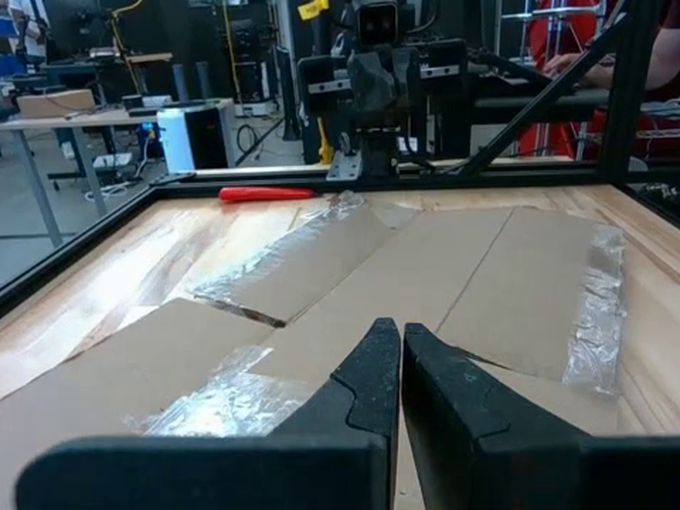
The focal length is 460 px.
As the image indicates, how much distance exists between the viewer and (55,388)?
346mm

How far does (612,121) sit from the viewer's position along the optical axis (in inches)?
26.53

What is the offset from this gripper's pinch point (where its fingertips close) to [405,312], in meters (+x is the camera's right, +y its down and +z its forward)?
(0.044, 0.031, 0.295)

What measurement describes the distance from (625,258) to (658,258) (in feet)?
0.106

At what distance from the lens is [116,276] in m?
0.519

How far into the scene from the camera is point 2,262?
2.735 meters

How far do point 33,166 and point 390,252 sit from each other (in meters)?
2.869

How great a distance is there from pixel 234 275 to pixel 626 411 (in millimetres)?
368

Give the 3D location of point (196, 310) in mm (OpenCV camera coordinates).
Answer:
(-134, 52, 431)

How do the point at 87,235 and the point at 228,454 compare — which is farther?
the point at 87,235

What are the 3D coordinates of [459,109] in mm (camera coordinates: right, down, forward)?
(310, -375, 1176)

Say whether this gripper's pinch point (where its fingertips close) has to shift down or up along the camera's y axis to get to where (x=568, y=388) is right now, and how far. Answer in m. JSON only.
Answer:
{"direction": "down", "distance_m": 0.072}

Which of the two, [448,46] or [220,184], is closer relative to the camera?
[448,46]

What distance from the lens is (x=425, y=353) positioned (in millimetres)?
86

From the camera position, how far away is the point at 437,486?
74mm

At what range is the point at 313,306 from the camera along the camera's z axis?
1.389 ft

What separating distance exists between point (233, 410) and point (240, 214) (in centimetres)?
41.1

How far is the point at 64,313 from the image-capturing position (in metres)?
0.452

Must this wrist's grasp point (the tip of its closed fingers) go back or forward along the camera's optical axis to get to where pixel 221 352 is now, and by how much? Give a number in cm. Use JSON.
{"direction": "forward", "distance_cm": 26.3}

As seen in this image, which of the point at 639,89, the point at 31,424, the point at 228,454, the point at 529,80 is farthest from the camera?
the point at 529,80

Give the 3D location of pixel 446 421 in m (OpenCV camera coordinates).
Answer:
(0.016, 0.025, 0.067)

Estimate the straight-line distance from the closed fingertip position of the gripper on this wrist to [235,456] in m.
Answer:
0.078

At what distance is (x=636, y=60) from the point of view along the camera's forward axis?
0.630m

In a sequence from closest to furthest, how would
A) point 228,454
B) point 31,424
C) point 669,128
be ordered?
1. point 228,454
2. point 31,424
3. point 669,128

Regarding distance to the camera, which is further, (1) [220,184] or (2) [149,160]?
(2) [149,160]

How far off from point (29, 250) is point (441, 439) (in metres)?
3.419

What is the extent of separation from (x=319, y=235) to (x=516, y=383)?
0.307 metres
